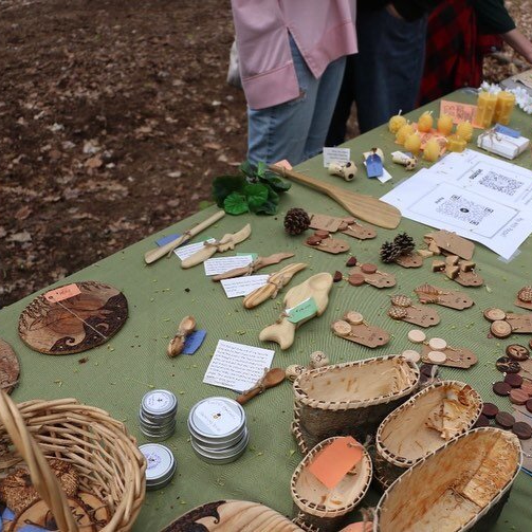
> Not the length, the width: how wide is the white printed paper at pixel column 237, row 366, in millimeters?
Width-wise, the white printed paper at pixel column 237, row 366 comes in at 108 millimeters.
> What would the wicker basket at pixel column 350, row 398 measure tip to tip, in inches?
A ruler laid along the wicker basket at pixel column 350, row 398 would read about 7.6 inches.
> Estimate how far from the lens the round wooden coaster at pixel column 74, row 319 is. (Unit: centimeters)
From where the picture was taken, the round wooden coaster at pixel column 74, row 319 is about 124.4 centimeters away.
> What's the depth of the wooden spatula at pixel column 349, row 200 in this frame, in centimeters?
The distance from the camera to the wooden spatula at pixel column 349, row 200 is 158.1 centimeters.
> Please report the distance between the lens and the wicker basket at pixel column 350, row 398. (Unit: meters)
The wicker basket at pixel column 350, row 398 lies at roughly 1.112 meters from the camera.
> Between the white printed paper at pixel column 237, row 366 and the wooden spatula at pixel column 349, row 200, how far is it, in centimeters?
The straight-line distance between the wooden spatula at pixel column 349, row 200 and the white printed paper at pixel column 237, row 366 is 51.7 centimeters.
